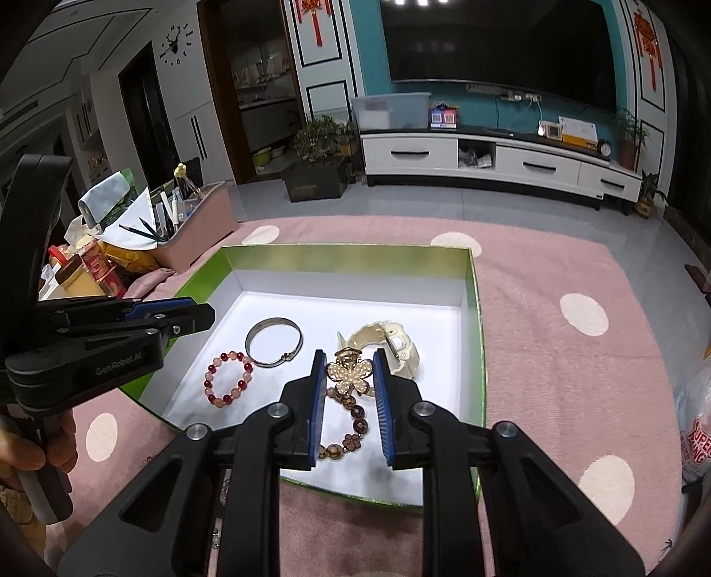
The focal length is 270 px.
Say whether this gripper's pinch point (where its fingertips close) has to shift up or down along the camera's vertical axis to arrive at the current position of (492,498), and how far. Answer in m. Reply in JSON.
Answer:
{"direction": "down", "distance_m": 0.021}

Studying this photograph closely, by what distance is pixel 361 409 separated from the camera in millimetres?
196

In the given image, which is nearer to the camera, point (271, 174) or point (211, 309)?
point (211, 309)

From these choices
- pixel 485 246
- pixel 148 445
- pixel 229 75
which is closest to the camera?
pixel 148 445

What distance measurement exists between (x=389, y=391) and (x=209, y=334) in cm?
26.4

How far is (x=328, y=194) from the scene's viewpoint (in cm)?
169.2

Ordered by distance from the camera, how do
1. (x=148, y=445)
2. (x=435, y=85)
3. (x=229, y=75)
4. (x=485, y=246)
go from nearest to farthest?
(x=148, y=445) → (x=485, y=246) → (x=435, y=85) → (x=229, y=75)

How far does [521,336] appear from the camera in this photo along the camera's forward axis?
0.749ft

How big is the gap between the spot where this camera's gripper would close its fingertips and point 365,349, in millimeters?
122

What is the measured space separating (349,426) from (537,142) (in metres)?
1.772

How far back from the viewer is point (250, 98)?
9.594ft

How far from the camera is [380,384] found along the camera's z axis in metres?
0.099

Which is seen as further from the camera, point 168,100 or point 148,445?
point 168,100

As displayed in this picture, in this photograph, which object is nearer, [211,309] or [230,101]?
[211,309]

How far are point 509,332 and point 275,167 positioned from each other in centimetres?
303.4

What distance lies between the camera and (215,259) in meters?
0.290

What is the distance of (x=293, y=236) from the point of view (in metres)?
0.443

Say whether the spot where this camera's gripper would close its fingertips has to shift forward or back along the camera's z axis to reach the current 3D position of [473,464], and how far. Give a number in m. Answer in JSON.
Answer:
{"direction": "back", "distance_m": 0.066}

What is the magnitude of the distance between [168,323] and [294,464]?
11.8 centimetres

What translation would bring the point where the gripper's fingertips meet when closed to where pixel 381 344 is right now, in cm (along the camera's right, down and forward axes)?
(2.7, 1.6, 12.3)

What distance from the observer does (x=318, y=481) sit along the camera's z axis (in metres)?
0.161

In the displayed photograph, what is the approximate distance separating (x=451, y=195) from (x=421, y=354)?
60.19 inches

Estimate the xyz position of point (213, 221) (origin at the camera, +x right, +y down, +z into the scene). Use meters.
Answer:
(-0.259, -0.127, 0.460)

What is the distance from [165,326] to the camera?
0.416 feet

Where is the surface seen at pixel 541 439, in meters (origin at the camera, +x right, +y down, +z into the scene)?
(0.148, 0.117, 0.150)

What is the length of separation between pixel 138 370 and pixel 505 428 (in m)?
0.145

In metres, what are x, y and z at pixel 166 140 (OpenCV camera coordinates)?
(-2.426, -1.945, 2.579)
